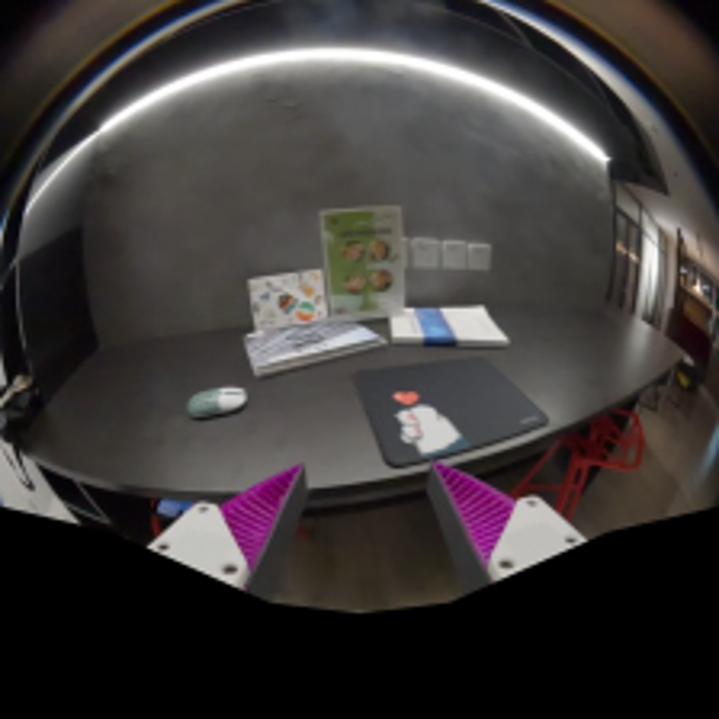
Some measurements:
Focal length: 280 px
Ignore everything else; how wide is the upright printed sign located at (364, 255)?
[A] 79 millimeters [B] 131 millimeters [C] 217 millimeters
[C] 217 millimeters
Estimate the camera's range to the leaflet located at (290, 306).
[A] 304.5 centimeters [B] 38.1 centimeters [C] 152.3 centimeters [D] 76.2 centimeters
[D] 76.2 centimeters
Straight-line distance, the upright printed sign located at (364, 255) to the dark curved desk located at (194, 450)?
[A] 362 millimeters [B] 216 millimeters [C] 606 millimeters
[C] 606 millimeters
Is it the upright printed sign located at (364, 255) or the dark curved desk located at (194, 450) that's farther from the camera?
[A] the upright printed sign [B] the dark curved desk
[A] the upright printed sign
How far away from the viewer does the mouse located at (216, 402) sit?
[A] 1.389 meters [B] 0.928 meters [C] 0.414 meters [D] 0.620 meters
[C] 0.414 meters
